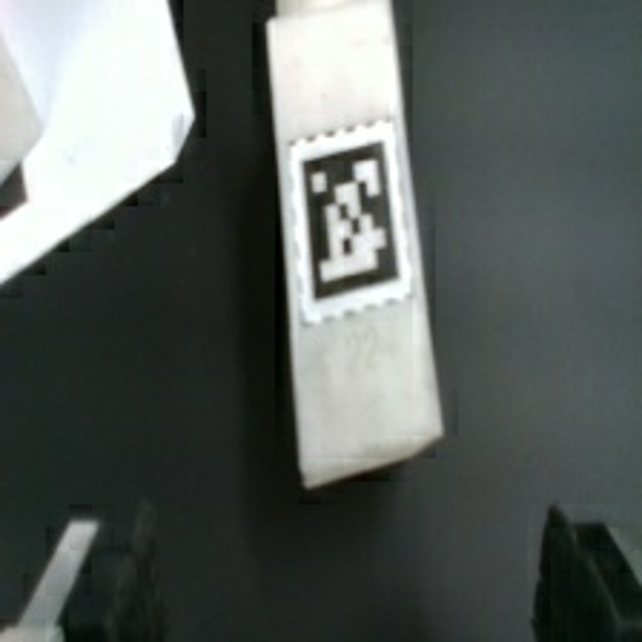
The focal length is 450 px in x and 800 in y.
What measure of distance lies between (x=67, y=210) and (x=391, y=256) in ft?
0.315

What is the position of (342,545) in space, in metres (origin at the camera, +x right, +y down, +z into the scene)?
(0.004, 0.034, 0.120)

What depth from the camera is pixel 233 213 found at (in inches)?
5.29

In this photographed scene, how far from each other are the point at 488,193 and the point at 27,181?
0.451 ft

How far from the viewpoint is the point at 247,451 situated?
12.4cm

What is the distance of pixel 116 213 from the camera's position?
13.4 cm

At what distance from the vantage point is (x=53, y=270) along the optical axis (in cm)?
13.1

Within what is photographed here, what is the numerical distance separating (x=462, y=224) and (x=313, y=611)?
0.247 feet

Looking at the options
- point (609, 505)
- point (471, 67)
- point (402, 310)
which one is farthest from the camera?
point (471, 67)

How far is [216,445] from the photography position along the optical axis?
0.124 m

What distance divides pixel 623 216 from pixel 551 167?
23 millimetres

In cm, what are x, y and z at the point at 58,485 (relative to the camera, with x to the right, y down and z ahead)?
(-7.1, 2.6, 12.1)

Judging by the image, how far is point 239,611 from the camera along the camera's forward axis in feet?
0.385

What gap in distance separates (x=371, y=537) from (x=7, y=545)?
9.6 centimetres

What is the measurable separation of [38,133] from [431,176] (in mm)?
118

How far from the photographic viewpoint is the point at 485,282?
5.23 inches

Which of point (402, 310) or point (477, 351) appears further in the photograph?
point (477, 351)

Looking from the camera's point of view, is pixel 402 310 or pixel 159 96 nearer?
pixel 402 310

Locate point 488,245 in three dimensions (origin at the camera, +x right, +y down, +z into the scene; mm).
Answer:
(48, -12, 135)

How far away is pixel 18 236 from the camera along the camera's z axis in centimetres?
13.2

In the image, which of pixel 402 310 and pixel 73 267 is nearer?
pixel 402 310

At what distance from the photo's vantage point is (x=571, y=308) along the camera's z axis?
0.132m

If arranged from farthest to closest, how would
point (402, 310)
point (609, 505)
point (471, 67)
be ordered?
point (471, 67)
point (609, 505)
point (402, 310)
